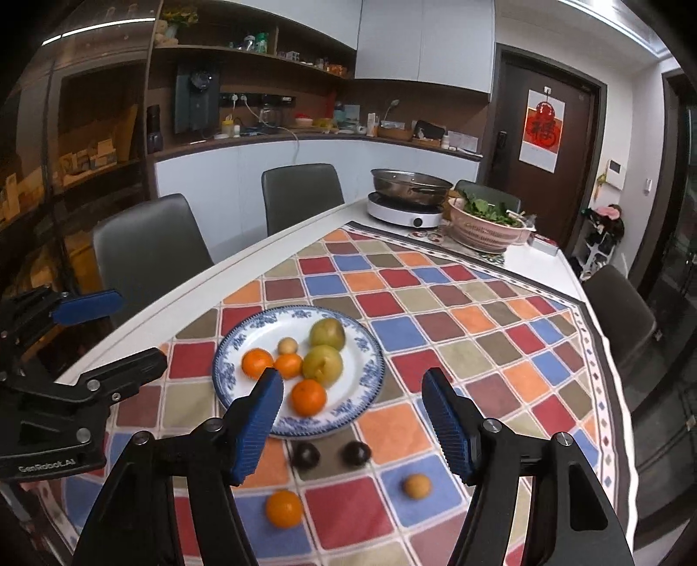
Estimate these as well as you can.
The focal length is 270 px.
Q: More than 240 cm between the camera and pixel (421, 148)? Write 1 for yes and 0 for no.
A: 0
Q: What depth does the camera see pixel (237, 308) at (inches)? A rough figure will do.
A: 16
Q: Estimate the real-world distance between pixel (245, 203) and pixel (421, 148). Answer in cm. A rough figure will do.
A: 129
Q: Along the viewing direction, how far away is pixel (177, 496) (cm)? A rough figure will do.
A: 17
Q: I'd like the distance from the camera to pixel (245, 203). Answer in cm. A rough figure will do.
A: 110
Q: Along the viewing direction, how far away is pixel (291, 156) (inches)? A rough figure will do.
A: 48
